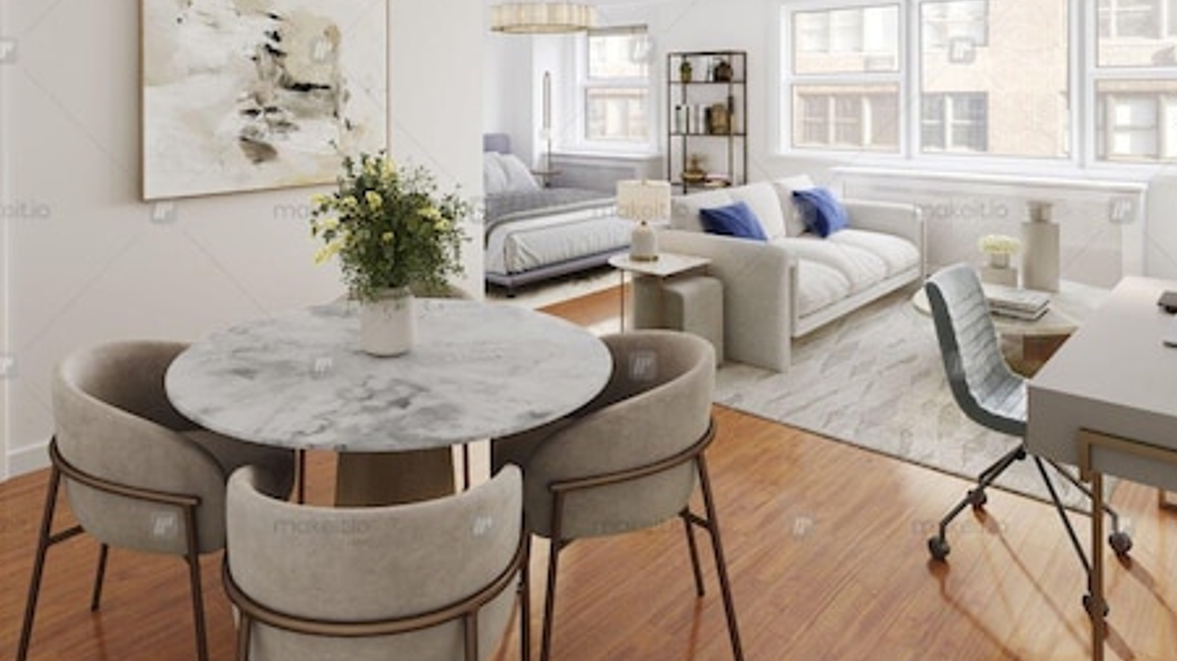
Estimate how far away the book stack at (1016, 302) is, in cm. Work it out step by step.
Endpoints: (985, 298), (1050, 307)
Actual size ≈ 29.1 cm
Apparent size = √((1050 - 985)² + (307 - 298)²) = 66 px
Focal length ≈ 880 px
Distance = focal length × actual size / apparent size = 880 × 29.1 / 66 = 388.0 cm
